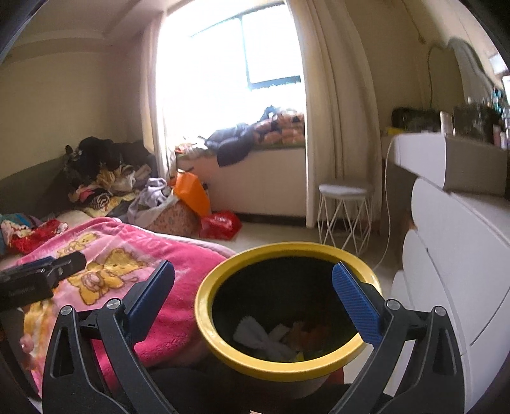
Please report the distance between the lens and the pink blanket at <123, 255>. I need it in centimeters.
approximately 42.5 cm

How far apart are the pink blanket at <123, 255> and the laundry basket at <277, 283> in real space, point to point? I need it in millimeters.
approximately 398 mm

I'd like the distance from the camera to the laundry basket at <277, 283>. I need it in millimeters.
approximately 375 mm

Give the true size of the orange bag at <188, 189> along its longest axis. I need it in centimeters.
approximately 39.1 cm

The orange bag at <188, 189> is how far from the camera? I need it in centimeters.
approximately 157.5 cm

